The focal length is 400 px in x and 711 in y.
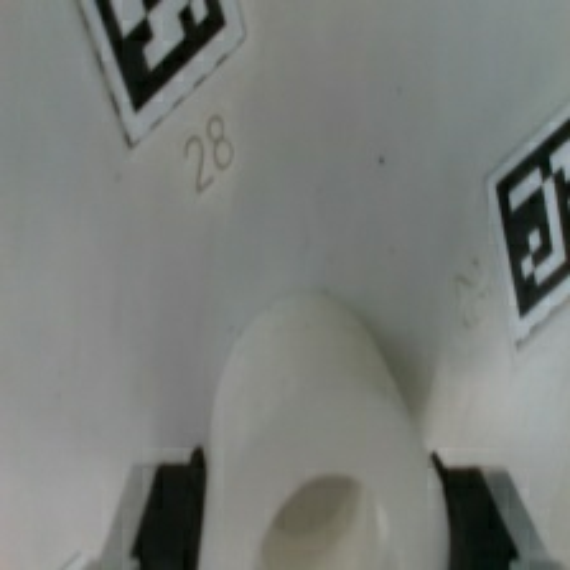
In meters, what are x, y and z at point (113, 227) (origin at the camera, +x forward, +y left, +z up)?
(0.081, 0.035, 0.006)

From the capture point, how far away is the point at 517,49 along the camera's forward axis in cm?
8.6

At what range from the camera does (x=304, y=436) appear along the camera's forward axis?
0.202 ft

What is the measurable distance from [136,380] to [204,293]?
1.8cm

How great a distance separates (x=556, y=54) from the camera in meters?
0.087

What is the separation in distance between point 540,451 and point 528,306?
0.075 feet

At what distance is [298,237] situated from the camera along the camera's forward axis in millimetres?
85

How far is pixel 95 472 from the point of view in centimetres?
8.8

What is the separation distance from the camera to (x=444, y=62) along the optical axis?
0.276 ft

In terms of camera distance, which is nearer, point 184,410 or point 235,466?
point 235,466

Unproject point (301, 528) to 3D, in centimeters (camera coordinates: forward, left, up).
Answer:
(8.5, -0.3, -3.0)

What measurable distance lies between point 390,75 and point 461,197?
0.023 meters

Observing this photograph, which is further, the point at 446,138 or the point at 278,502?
the point at 446,138

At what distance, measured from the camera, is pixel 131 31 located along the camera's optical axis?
0.076m

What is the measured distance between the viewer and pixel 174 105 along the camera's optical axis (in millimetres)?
79

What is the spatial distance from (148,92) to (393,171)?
0.051m

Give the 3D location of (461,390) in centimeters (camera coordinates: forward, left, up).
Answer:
(9.6, -4.1, -1.5)

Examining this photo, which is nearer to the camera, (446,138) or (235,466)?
(235,466)

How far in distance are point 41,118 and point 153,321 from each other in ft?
0.098

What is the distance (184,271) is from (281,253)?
20 mm

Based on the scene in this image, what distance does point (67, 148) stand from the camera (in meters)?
0.078
